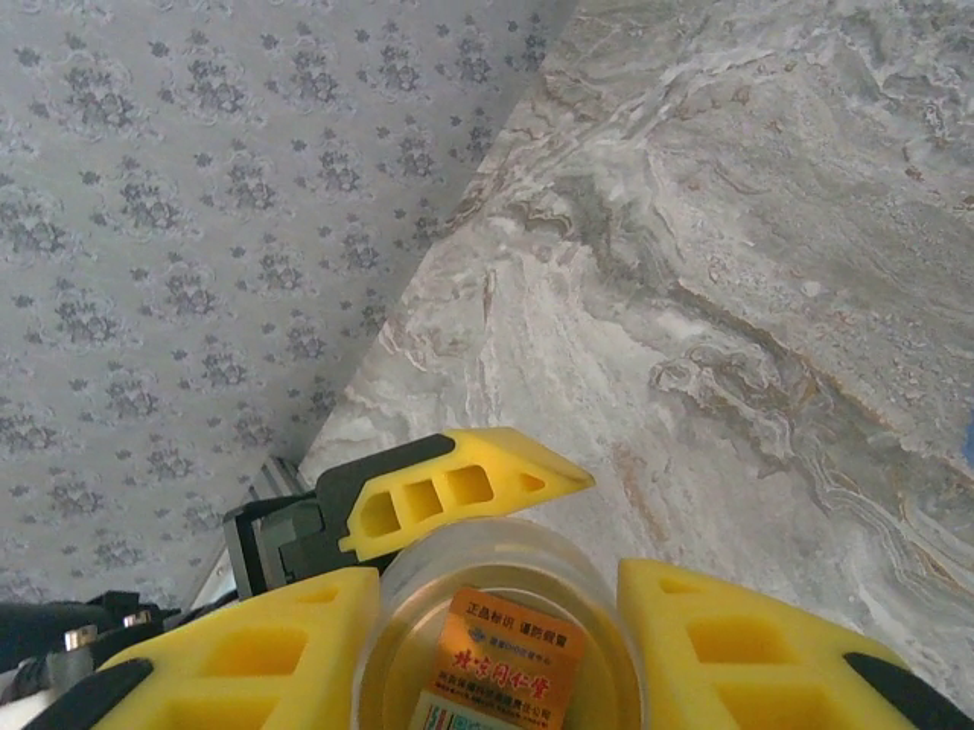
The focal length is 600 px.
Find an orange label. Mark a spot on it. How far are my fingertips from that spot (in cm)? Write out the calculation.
Where the fingertips would meet: at (495, 590), depth ~ 9.3 cm
Orange label: at (510, 662), depth ~ 7.5 cm
Forward = object depth - fingertip depth = 7.5 - 9.3 = -1.8 cm
Right of the fingertips ~ 0.2 cm
Down from the fingertips ~ 0.2 cm
Distance = sqrt(forward**2 + right**2 + down**2) = sqrt((-1.8)**2 + 0.2**2 + 0.2**2) = 1.8 cm
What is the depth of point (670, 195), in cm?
43.8
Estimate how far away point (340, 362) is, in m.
0.682
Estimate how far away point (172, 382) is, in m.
0.579
